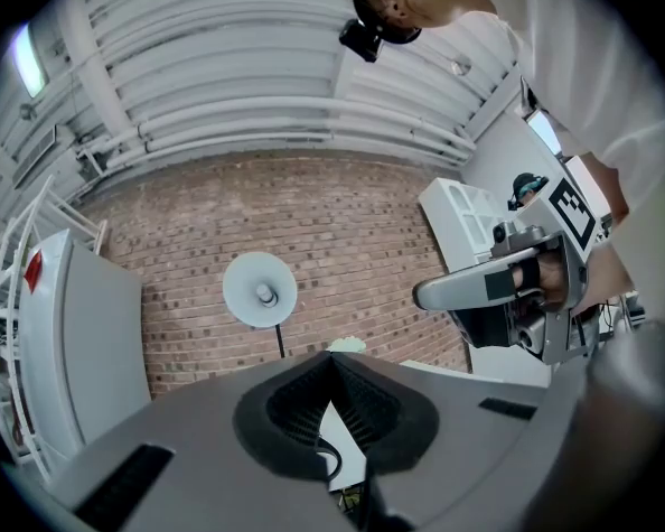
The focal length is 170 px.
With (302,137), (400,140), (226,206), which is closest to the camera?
(226,206)

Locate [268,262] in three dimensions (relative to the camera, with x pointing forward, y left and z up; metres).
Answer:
(0.306, 0.121, 0.007)

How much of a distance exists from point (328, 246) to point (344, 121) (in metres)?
1.124

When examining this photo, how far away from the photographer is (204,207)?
37.33 inches

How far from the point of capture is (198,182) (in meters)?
0.998

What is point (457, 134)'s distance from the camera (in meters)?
1.619

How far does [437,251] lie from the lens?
1.277 meters

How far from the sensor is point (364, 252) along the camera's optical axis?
1109 millimetres

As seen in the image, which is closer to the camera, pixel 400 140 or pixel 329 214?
pixel 329 214

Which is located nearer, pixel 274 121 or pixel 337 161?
pixel 274 121

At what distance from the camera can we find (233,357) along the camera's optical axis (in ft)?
2.425

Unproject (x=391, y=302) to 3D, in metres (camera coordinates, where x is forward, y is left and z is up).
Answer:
(1.036, -0.376, -0.235)

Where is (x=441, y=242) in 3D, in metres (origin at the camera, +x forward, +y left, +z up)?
(1.191, -0.852, 0.185)

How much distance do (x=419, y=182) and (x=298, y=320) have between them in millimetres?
1726

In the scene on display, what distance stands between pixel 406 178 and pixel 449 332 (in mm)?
1433

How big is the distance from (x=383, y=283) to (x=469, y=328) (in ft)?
3.100

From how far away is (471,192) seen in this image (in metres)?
1.256

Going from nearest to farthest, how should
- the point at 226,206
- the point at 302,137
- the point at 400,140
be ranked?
1. the point at 226,206
2. the point at 302,137
3. the point at 400,140

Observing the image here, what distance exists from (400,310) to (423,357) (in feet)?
1.193

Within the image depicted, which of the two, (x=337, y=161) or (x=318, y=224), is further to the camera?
(x=337, y=161)

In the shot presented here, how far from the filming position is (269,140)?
47.86 inches

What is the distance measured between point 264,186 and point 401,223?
107.5 centimetres

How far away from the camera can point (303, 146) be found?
132.9cm
